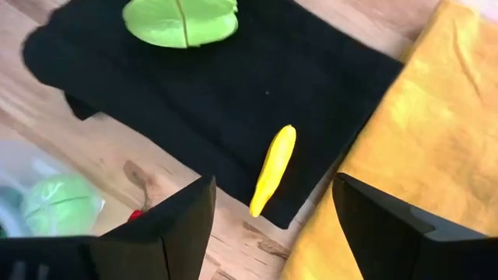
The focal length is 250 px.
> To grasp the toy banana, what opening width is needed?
1.5 cm.
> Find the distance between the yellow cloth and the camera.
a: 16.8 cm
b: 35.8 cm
a
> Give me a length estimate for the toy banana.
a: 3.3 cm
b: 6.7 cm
b
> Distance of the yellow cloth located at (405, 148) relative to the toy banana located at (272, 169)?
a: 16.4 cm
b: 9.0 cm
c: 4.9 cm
b
